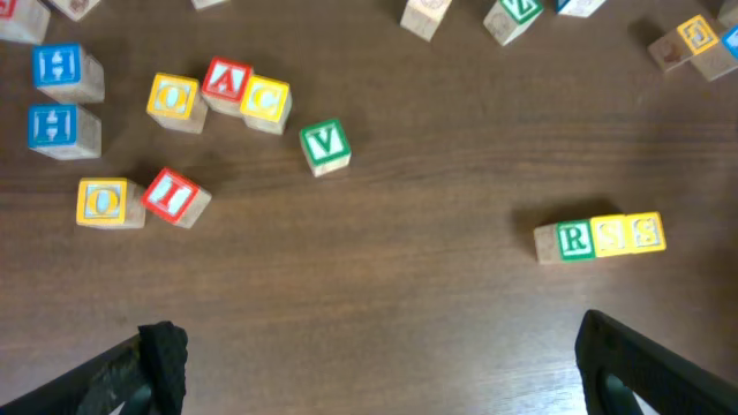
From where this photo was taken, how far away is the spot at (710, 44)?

33.1cm

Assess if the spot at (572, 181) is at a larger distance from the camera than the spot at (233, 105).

yes

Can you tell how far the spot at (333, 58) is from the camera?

32.0cm

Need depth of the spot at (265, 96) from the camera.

27.7cm

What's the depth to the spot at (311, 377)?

27.9cm

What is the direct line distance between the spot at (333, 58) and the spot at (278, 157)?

9.9cm

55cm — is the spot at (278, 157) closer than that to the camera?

yes

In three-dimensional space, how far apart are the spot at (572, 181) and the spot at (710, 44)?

17.5cm

